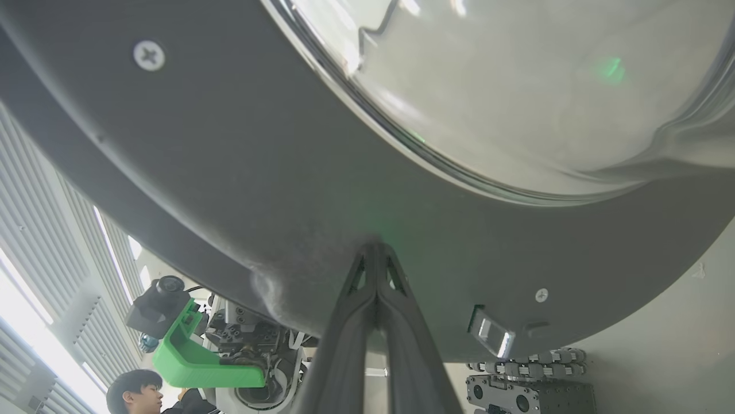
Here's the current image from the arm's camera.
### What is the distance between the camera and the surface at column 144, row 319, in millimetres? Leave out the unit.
198

